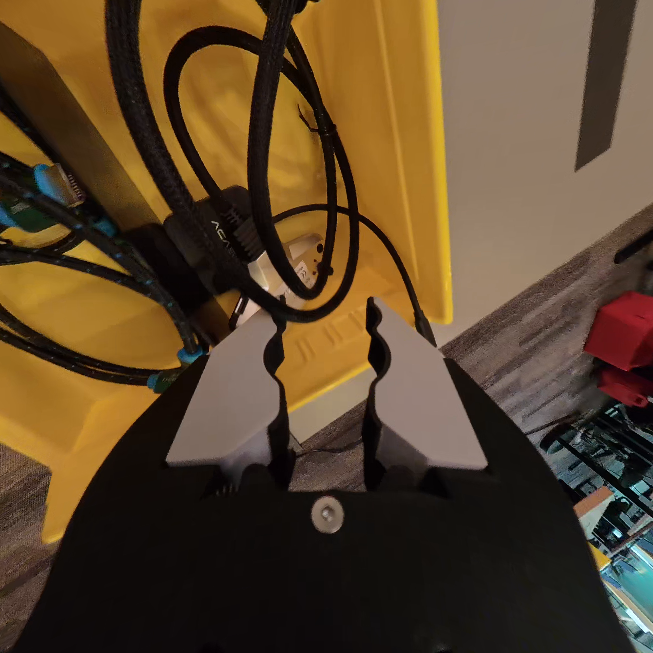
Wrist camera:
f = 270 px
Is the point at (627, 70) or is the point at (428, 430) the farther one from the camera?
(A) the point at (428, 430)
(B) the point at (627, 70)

B

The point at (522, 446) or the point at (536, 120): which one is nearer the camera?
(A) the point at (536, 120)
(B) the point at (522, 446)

B

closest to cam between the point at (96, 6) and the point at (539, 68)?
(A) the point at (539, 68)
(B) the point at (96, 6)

B

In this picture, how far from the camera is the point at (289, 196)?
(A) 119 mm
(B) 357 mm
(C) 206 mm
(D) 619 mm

C

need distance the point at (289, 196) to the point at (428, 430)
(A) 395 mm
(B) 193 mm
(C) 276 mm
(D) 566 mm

B

